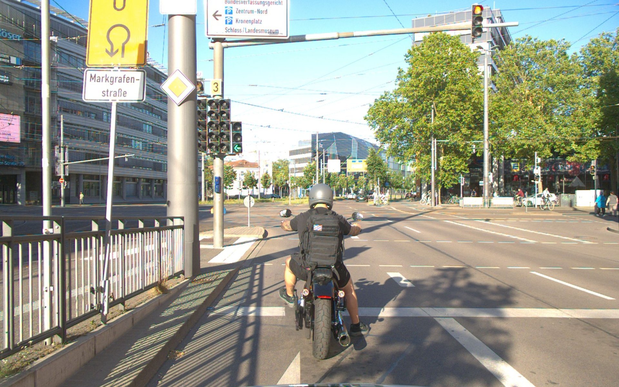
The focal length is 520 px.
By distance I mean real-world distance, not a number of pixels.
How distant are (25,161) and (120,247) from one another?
63.3 metres

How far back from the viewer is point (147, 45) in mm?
5200

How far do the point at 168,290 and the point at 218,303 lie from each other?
677mm

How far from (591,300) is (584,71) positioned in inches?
2719

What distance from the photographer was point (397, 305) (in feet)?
23.7

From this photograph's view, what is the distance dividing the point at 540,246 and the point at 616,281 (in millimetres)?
6317

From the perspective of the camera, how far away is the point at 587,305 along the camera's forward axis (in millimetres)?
7338

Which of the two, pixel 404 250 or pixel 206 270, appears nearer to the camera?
pixel 206 270

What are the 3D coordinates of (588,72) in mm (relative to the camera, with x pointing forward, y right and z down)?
(66793, 35113, -14371)

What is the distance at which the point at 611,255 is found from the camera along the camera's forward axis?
13.6m

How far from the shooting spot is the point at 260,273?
9715 mm

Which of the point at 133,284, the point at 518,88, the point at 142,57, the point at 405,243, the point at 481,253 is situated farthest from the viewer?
the point at 518,88

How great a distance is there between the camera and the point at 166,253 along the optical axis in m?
7.11

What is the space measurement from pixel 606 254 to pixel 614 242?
4089 mm

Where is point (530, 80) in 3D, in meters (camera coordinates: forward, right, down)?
(63.59, 26.34, -12.74)

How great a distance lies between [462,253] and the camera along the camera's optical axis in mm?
13606

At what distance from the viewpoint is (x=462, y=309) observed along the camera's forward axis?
6954 millimetres

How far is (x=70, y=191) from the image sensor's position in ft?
251

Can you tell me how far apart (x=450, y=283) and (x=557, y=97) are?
5894cm

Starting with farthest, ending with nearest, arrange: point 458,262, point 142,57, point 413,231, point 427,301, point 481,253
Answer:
1. point 413,231
2. point 481,253
3. point 458,262
4. point 427,301
5. point 142,57

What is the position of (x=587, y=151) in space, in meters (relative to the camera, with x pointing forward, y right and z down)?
(47.02, 24.70, -3.33)

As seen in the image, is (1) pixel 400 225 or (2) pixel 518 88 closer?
(1) pixel 400 225

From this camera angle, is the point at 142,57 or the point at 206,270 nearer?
the point at 142,57
